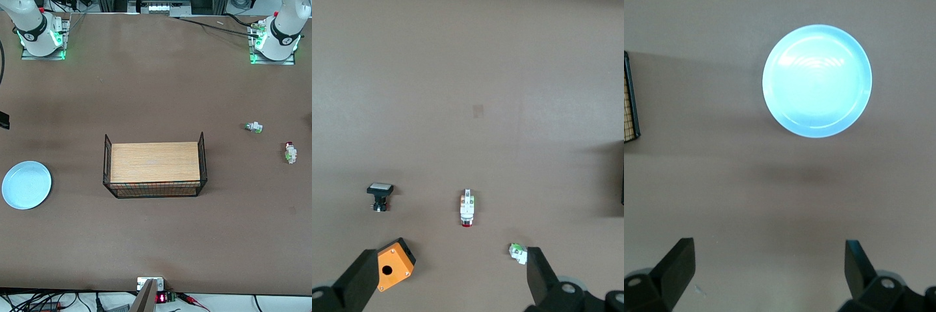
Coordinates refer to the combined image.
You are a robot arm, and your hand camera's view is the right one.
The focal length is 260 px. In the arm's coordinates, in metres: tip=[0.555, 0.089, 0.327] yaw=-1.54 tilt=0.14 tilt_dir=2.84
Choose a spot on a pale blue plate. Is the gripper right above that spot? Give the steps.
Pale blue plate: pixel (818, 80)
Where the gripper would land: (789, 141)
Offset right in the image ≈ 0.051 m
Offset up in the image ≈ 0.109 m
Image right, in the arm's axes = (cos(yaw), sin(yaw)) = (cos(-1.54), sin(-1.54)) = (0.031, -1.000)
Image up, in the arm's axes = (-sin(yaw), cos(yaw)) = (1.000, 0.031)
Move = offset right × image right + offset up × image up = 0.051 × (0.031, -1.000) + 0.109 × (1.000, 0.031) = (0.111, -0.048) m
New position = tip + move = (0.555, 0.089) + (0.111, -0.048) = (0.666, 0.041) m
Length of the move = √(0.111² + (-0.048)²) = 0.121 m
Lined up (within 0.02 m)? 0.121 ≥ 0.02, so no
